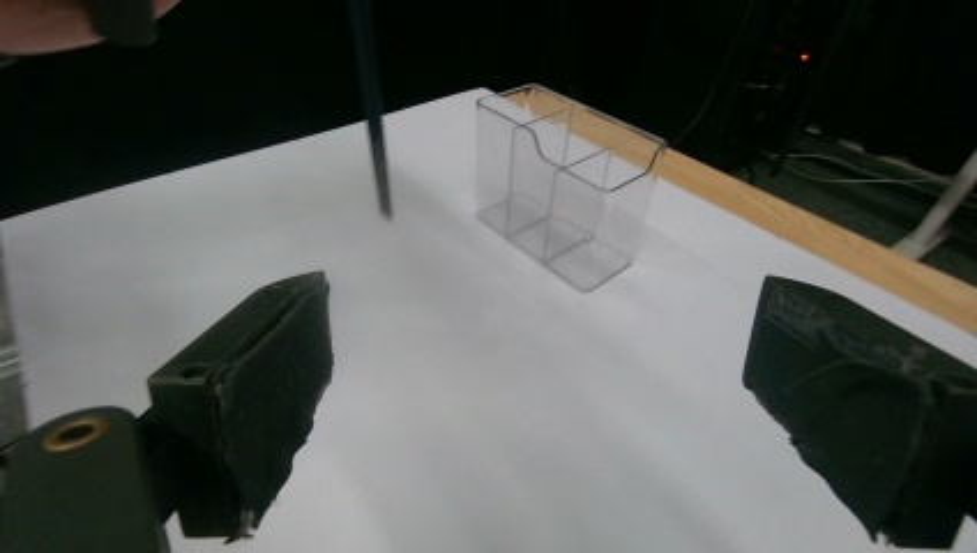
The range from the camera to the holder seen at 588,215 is 321 mm.
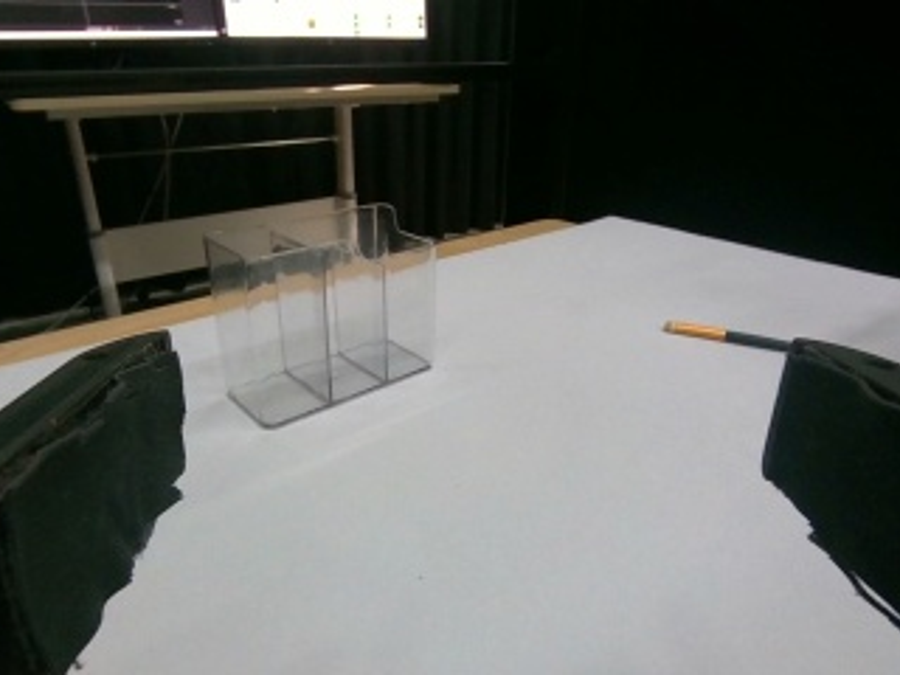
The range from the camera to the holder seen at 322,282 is 334 mm.
